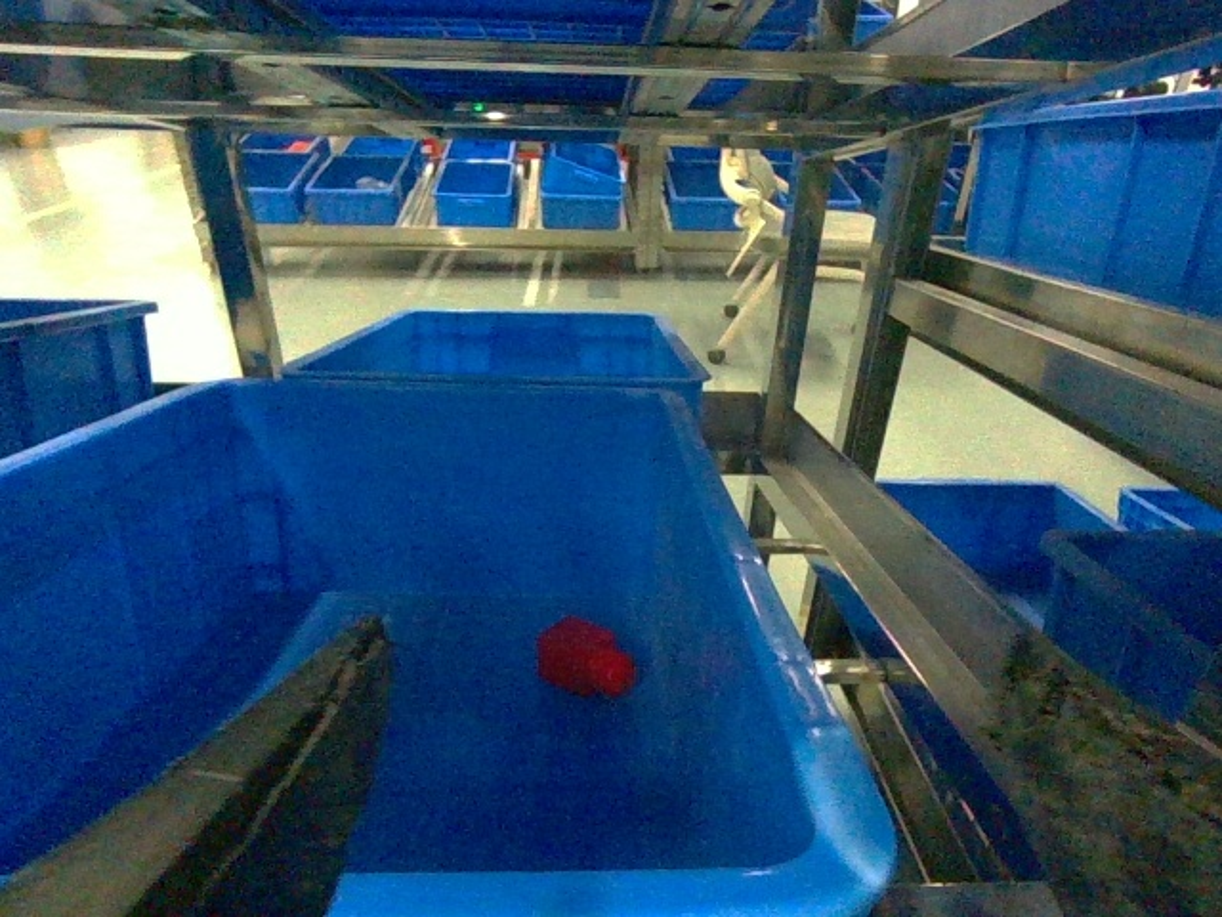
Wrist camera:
The width across the red block works out to 45 mm.
The overall length of the red block works out to 65 mm.
The blue box sits 163 mm from the camera.
